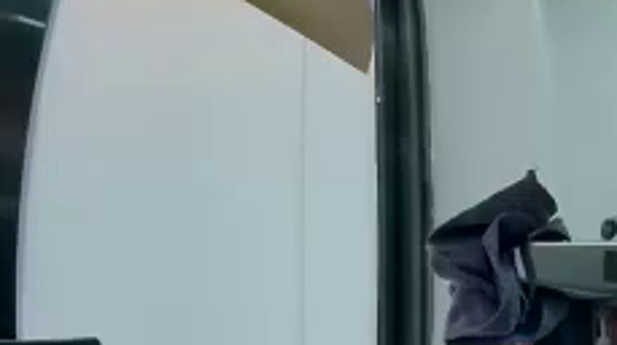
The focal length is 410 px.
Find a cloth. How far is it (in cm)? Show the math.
Position in the image: (472, 249)
Edge pixels: (489, 198), (517, 344)
Apparent span = √((517 - 489)² + (344 - 198)²) = 149 px
True span ≈ 8.7 cm
Distance from the camera = focal length · true span / apparent span = 410 · 8.7 / 149 = 23.9 cm
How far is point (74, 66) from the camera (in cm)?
37.6
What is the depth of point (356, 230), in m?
0.797
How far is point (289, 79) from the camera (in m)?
0.646
